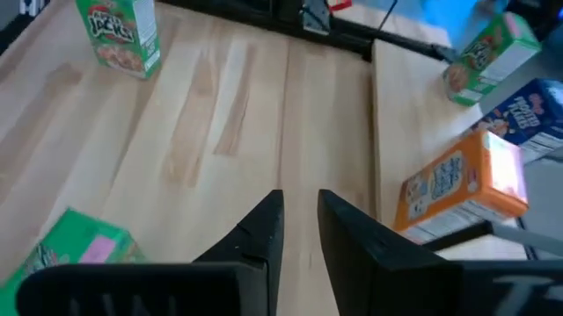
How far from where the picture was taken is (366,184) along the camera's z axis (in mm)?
403

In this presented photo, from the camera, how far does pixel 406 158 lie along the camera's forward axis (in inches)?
15.33

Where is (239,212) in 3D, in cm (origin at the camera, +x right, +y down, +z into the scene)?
(-4.7, 6.7, 33.6)

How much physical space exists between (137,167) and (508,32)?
0.52 meters

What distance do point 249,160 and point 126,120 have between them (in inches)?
6.38

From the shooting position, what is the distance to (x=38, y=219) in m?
0.28

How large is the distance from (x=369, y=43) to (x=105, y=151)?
0.49 meters

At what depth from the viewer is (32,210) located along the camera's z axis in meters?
0.28

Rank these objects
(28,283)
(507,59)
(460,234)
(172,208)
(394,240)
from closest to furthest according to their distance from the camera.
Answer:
1. (28,283)
2. (394,240)
3. (460,234)
4. (172,208)
5. (507,59)

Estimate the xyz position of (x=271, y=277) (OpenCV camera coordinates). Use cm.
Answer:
(-0.2, 2.9, 6.8)

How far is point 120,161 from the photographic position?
0.33 metres

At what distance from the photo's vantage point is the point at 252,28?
0.52m

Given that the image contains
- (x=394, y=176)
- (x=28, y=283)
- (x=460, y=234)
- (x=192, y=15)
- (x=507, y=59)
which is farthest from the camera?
(x=192, y=15)

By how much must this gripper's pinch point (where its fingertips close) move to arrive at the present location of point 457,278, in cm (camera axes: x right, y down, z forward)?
(1.3, -0.2, -7.2)

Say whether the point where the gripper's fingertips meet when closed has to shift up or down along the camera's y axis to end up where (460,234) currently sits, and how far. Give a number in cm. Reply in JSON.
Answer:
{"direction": "down", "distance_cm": 3.9}

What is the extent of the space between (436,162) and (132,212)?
12.92 inches

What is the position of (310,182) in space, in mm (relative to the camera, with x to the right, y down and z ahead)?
(41, 35, 383)

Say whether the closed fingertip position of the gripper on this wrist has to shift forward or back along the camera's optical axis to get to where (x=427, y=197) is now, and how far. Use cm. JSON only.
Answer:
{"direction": "forward", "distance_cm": 18.2}

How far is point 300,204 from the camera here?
1.187 feet

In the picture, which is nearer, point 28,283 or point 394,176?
point 28,283

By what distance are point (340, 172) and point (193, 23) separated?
0.35m

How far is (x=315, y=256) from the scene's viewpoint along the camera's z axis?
332 millimetres

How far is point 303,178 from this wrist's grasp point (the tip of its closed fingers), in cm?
27.5

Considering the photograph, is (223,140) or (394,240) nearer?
(394,240)

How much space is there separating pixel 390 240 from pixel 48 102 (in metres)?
0.42

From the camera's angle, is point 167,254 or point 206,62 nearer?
point 167,254

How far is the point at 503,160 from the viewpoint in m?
0.24
